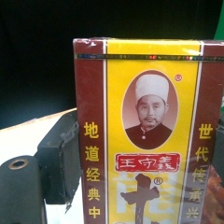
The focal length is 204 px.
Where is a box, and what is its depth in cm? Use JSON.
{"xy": [148, 135], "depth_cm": 8.4}
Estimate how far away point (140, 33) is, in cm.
125.6
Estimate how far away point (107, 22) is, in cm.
112.7
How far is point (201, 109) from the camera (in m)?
0.081
